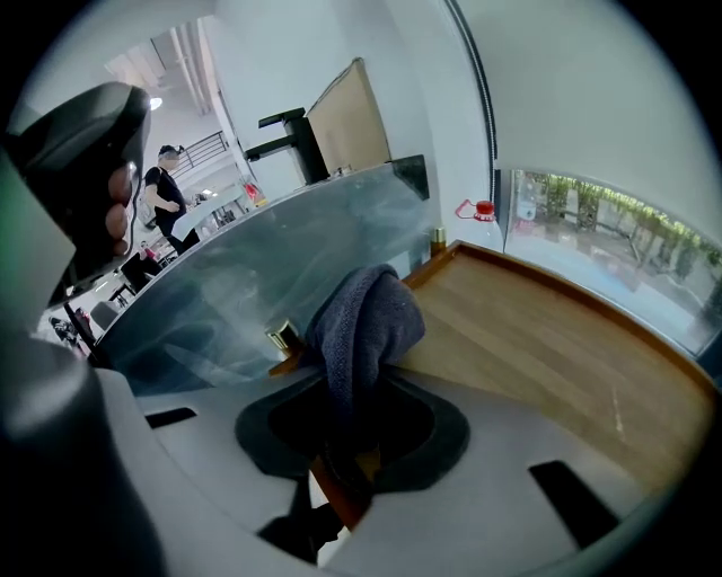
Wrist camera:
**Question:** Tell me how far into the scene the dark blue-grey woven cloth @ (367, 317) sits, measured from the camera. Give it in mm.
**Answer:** Approx. 94mm.

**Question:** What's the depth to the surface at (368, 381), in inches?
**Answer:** Approx. 3.2in.

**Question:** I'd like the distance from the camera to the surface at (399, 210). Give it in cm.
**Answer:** Approx. 20.0cm.

